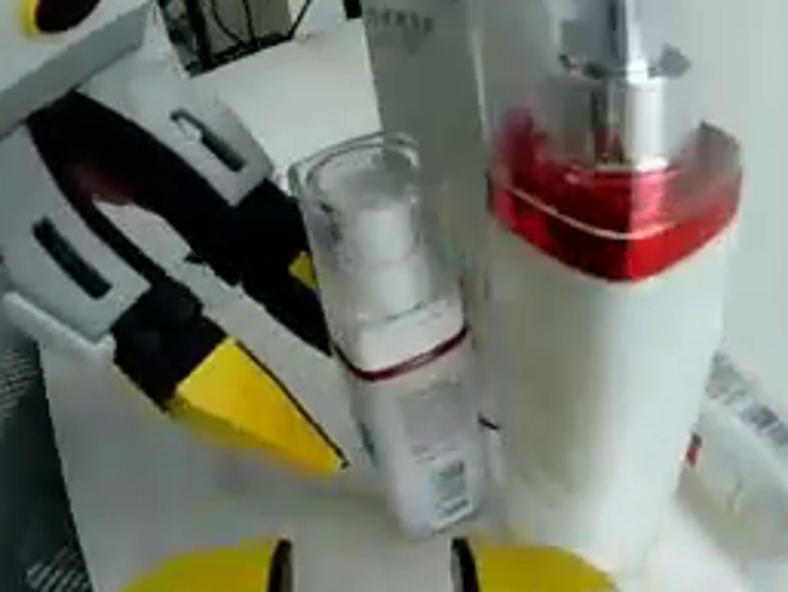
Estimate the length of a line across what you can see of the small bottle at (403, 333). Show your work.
Real span ~ 2.9 cm
Endpoints: (335, 351), (465, 317)
Span in the image = sqrt((465 - 335)**2 + (351 - 317)**2) = 134 px
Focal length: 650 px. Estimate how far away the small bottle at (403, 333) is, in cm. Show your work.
Distance from the camera = focal length * real span / span in the image = 650 * 2.9 / 134 = 14.1 cm
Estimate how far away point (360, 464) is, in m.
0.212
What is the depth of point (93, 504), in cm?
21.2
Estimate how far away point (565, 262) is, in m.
0.099
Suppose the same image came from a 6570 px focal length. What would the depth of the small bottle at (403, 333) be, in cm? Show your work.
Distance from the camera = focal length * real span / span in the image = 6570 * 2.9 / 134 = 142.2 cm
